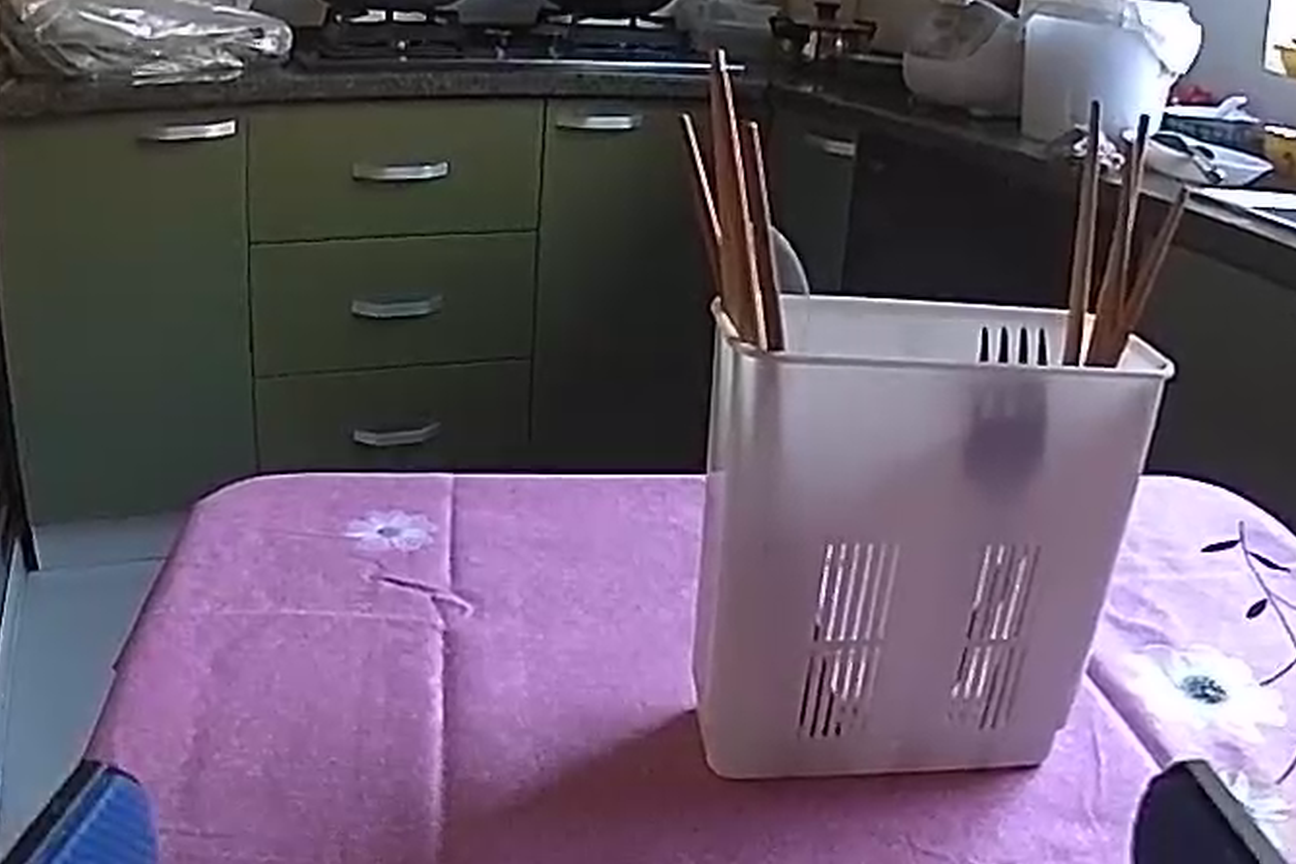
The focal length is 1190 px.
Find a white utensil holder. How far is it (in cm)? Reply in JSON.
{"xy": [919, 516], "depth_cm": 36.3}
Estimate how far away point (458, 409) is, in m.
1.999
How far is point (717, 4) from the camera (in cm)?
237.9
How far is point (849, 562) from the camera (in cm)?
36.8
